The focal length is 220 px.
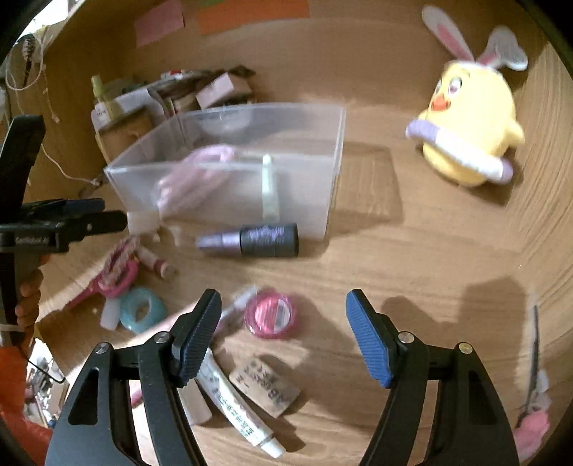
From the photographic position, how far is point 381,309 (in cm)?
14.4

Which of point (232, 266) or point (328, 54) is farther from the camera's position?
point (328, 54)

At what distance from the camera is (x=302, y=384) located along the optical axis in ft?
0.38

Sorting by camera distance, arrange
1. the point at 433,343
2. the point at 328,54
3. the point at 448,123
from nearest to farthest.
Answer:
the point at 433,343 < the point at 448,123 < the point at 328,54

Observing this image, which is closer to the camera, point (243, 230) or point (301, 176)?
point (301, 176)

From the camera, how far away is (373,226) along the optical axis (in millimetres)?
197

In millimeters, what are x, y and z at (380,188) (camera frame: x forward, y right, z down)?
(235, 114, -57)

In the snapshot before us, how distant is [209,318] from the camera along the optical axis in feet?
0.30

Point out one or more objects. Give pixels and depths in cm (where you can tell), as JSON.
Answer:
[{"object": "white tube", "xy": [233, 405], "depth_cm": 9.9}, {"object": "brown tag", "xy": [265, 387], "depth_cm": 10.8}, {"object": "yellow plush chick", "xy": [469, 133]}, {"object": "pink round case", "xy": [270, 315], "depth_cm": 14.1}, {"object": "teal tape ring", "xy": [141, 308]}, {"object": "purple bottle", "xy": [251, 238], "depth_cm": 17.0}]

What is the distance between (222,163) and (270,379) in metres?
0.15

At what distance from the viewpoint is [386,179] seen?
24.4cm

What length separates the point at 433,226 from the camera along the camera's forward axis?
19.0 centimetres

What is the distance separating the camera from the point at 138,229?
0.19 meters

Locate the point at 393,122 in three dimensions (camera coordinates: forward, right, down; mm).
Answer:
(313, 193, -201)

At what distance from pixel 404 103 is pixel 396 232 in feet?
0.84

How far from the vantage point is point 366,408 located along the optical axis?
0.10m

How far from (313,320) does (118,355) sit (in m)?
0.12

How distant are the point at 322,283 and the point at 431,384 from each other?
0.12m
